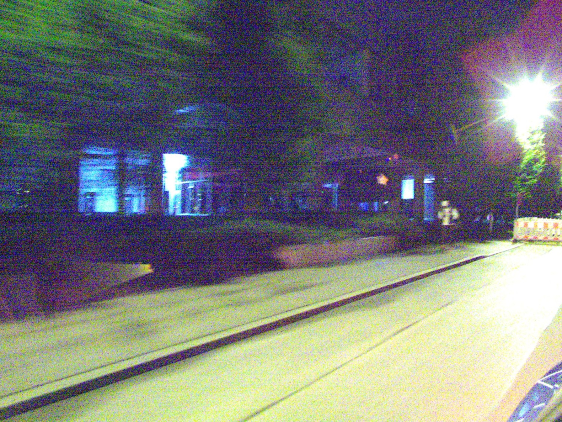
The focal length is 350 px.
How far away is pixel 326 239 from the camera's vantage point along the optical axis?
1033 cm

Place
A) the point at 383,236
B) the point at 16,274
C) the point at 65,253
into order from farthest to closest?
the point at 383,236 > the point at 65,253 > the point at 16,274

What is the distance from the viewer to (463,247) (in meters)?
14.3

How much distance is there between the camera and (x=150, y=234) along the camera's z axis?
6.74 meters

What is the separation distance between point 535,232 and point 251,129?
68.0ft

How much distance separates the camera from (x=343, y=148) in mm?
27970

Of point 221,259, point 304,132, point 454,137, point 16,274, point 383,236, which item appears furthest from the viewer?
point 454,137

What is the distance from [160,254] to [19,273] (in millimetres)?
2342

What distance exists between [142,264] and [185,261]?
0.87 meters

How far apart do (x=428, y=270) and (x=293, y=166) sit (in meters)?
4.15

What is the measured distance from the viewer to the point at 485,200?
22988 millimetres

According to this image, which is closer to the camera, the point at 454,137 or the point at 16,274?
the point at 16,274

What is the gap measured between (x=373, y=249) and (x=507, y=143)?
1561 cm

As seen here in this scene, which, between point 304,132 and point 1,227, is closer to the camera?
point 1,227

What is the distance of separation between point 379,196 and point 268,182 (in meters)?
8.84

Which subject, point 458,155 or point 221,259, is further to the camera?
point 458,155

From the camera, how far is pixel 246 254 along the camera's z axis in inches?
338

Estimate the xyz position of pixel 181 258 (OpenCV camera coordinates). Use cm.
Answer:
(-207, 94, 723)

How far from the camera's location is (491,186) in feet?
73.8

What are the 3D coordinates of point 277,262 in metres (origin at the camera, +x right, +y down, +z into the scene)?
(-0.11, 1.20, 8.62)

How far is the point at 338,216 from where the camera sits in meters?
13.7

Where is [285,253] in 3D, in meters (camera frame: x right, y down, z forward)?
(0.12, 1.02, 8.88)

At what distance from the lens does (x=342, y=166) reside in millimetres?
33294
